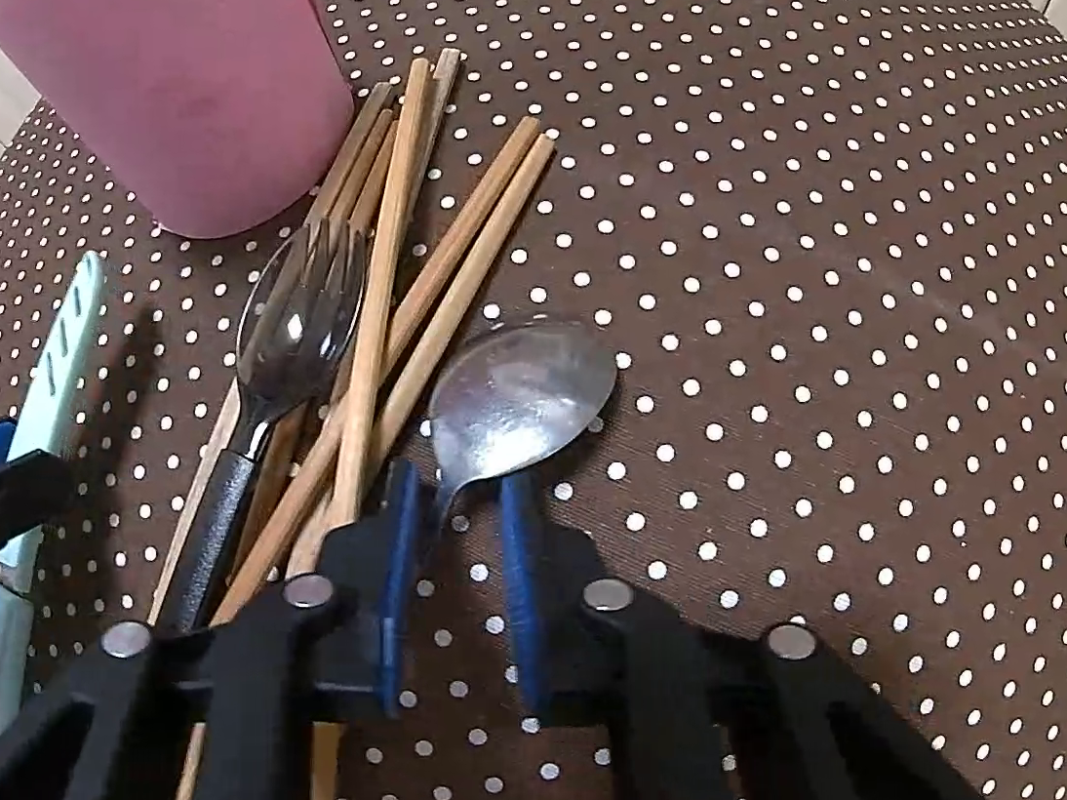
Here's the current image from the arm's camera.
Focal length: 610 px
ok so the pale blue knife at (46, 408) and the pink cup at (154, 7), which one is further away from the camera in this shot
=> the pale blue knife
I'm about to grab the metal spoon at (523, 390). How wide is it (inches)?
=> ~1.2 inches
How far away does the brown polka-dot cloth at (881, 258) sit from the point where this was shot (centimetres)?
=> ~13.6 centimetres
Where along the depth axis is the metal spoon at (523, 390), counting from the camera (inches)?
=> ~5.1 inches
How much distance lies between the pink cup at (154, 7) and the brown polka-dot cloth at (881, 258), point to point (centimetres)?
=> ~19.3 centimetres
